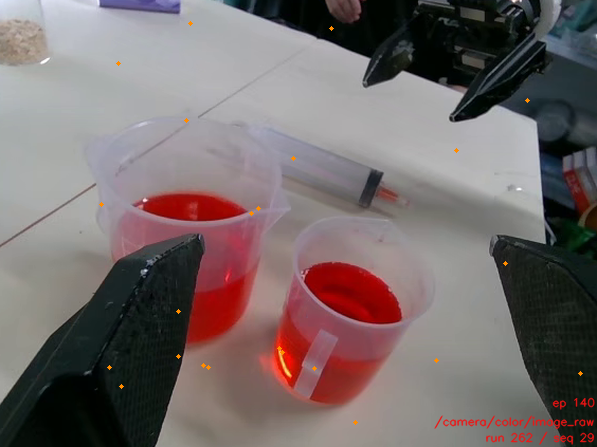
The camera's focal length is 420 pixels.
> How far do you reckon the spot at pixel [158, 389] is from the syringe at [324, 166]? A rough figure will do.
0.34 meters.
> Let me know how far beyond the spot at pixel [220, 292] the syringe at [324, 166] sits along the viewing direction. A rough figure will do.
0.17 meters.
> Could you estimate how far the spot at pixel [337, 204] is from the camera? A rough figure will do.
0.38 meters.
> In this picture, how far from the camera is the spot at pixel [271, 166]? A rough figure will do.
0.25 meters.
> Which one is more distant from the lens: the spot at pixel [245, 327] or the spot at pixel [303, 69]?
The spot at pixel [303, 69].
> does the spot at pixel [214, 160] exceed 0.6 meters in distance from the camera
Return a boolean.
False
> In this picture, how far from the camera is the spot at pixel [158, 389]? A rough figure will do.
0.07 meters.
